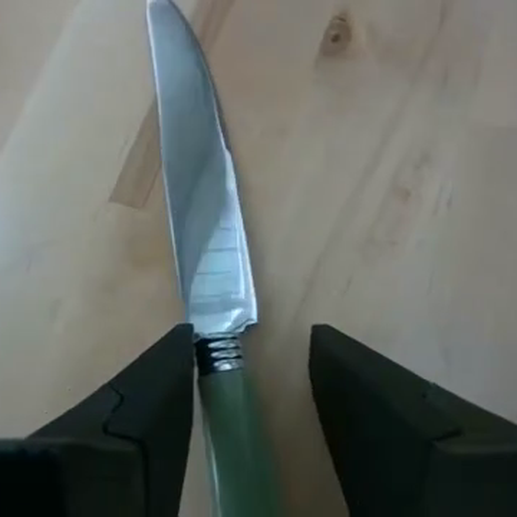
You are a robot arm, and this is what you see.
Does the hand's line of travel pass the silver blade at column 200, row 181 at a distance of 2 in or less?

yep

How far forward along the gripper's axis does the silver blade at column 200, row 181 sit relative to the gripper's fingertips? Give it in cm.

2.7 cm

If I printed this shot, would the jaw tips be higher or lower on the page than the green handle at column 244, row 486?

higher

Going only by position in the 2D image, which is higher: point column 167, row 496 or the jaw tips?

the jaw tips

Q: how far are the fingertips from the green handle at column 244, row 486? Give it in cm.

3.1 cm

